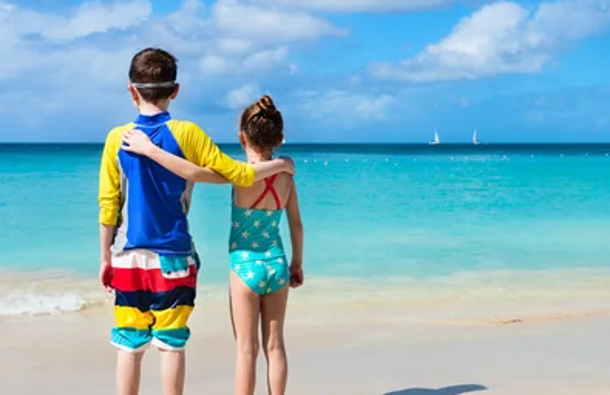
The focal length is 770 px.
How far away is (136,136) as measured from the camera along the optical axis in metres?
3.83

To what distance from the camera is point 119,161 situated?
3908 mm

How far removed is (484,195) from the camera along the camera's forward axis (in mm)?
27768

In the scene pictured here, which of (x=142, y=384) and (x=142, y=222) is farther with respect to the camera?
(x=142, y=384)

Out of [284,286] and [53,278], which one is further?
[53,278]

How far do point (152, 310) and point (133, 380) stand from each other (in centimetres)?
40

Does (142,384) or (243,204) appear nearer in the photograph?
(243,204)

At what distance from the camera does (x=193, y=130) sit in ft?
12.8

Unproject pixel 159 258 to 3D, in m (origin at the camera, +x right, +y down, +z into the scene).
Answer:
(-0.72, 0.30, 3.91)

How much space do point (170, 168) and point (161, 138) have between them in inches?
6.9

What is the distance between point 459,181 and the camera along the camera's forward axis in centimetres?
3847

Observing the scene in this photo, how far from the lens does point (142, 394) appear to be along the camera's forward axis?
17.4ft

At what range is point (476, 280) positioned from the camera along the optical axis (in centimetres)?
1075

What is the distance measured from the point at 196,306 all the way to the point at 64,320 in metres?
1.40

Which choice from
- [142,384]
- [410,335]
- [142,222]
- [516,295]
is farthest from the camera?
[516,295]

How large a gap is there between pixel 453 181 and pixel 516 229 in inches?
857

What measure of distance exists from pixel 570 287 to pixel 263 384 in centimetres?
599

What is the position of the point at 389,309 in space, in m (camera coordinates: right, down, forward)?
(0.96, 1.27, 8.71)

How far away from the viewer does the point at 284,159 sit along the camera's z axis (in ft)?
13.8

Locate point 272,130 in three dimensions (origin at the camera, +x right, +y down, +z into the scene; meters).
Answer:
(-0.17, -0.36, 4.13)

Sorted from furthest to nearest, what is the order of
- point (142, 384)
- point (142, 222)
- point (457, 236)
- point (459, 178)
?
point (459, 178)
point (457, 236)
point (142, 384)
point (142, 222)

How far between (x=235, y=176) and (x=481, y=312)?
17.5 ft

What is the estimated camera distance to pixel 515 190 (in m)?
30.7
